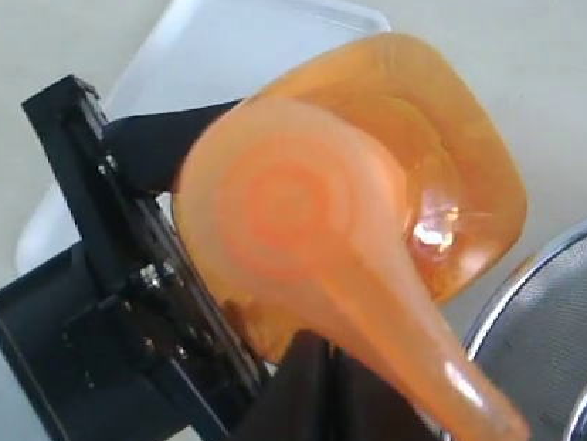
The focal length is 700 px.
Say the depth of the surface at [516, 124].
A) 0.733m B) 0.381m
B
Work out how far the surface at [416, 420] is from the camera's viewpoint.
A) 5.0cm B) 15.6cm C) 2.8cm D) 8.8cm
D
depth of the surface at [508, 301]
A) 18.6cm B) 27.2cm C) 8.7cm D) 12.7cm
B
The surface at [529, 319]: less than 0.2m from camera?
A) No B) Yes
A
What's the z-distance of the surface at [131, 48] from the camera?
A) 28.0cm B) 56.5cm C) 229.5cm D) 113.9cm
B
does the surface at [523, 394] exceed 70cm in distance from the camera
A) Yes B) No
B
